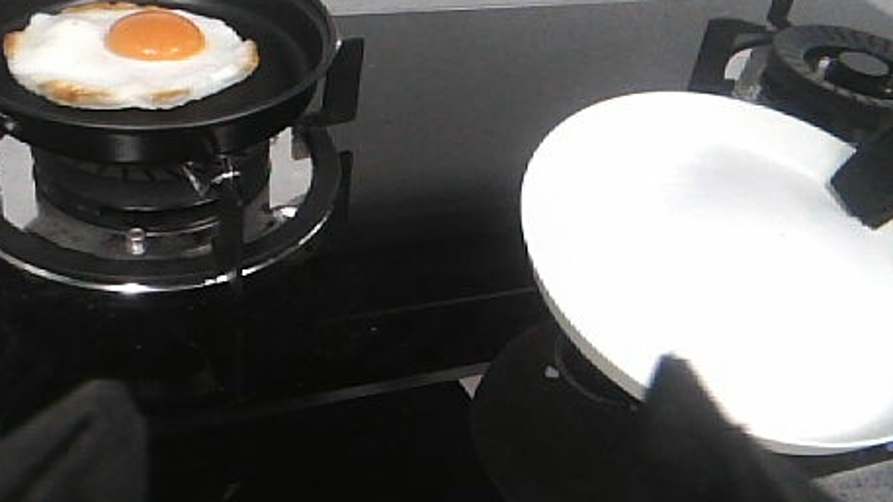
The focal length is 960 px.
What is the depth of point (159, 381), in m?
0.370
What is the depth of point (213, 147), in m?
0.375
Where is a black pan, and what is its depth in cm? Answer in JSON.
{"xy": [288, 32], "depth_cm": 45.2}
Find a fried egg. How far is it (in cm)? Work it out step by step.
Position in the image: (133, 49)
Edges: (4, 55), (256, 55)
Apparent span = 256 - 4 = 252 px
True span: about 10.7 cm
Depth = focal length * true span / apparent span = 960 * 10.7 / 252 = 40.8 cm
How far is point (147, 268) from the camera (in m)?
0.404
